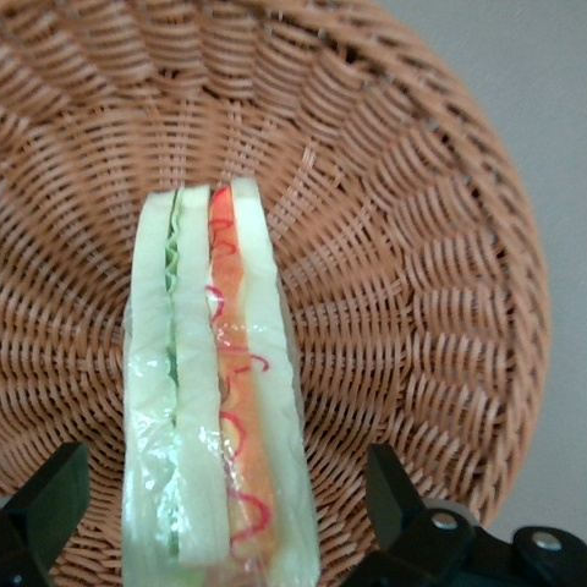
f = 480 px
<question>Which way and how far, horizontally and vertically, to line the fingers up with the sandwich at column 214, row 404? No need to be exact.</question>
<answer>Left 2 mm and up 28 mm.</answer>
